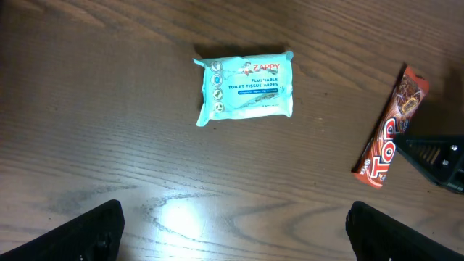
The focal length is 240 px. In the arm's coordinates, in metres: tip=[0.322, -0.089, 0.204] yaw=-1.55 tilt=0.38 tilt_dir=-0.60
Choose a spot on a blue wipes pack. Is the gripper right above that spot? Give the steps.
Blue wipes pack: at (247, 90)
Spot straight below the gripper: (194, 133)
Gap right in the picture: about 0.060 m
Gap up in the picture: about 0.054 m
Picture right, in the arm's axes = (cos(yaw), sin(yaw)) = (cos(-1.55), sin(-1.55)) = (0.021, -1.000)
Picture up, in the arm's axes = (-sin(yaw), cos(yaw)) = (1.000, 0.021)
Move = gap right * picture right + gap up * picture up = 0.060 * (0.021, -1.000) + 0.054 * (1.000, 0.021) = (0.055, -0.059) m
New position = tip + move = (0.322, -0.089) + (0.055, -0.059) = (0.377, -0.148) m
Length of the move = sqrt(0.055^2 + (-0.059)^2) = 0.081 m
Lined up (within 0.02 m)? 0.081 >= 0.02, so no
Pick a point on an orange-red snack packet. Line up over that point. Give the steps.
Orange-red snack packet: at (411, 86)
Spot straight below the gripper: (194, 133)
Gap right in the picture: about 0.327 m
Gap up in the picture: about 0.065 m
Picture right, in the arm's axes = (cos(yaw), sin(yaw)) = (cos(-1.55), sin(-1.55)) = (0.021, -1.000)
Picture up, in the arm's axes = (-sin(yaw), cos(yaw)) = (1.000, 0.021)
Move = gap right * picture right + gap up * picture up = 0.327 * (0.021, -1.000) + 0.065 * (1.000, 0.021) = (0.072, -0.326) m
New position = tip + move = (0.322, -0.089) + (0.072, -0.326) = (0.394, -0.415) m
Length of the move = sqrt(0.072^2 + (-0.326)^2) = 0.334 m
Lined up before the move (within 0.02 m)? 0.334 >= 0.02, so no
